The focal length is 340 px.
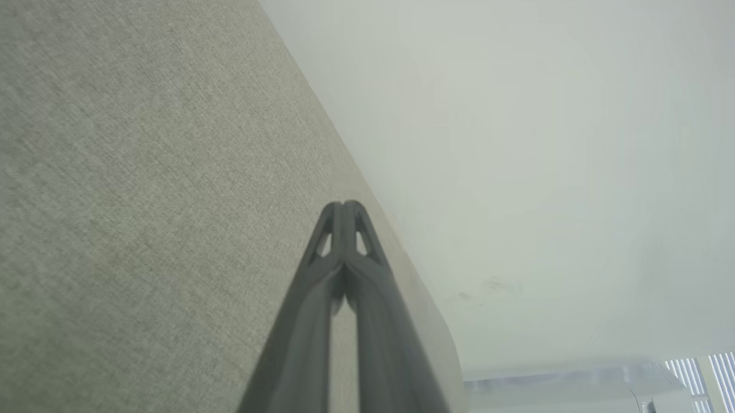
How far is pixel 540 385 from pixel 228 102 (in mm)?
1358

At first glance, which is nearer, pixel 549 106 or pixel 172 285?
pixel 172 285

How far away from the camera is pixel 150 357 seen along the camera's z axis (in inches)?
5.80

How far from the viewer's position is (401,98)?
59.3 cm

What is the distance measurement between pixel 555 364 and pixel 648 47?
0.999m

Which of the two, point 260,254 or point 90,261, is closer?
point 90,261

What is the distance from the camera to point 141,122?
0.553 ft

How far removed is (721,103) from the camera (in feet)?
1.803

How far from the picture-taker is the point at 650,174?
2.142 feet

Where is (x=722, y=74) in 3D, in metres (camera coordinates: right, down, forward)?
(0.582, -0.214, 0.519)

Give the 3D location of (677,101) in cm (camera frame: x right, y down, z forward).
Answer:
(53.1, -18.0, 55.6)

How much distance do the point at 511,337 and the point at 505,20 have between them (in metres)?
0.905

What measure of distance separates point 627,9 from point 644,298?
2.472 ft

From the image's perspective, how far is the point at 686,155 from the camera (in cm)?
62.1

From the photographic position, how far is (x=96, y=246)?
0.137 m

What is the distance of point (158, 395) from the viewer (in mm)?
148

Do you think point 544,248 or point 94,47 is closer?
point 94,47

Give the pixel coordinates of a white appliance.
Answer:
(554,407)
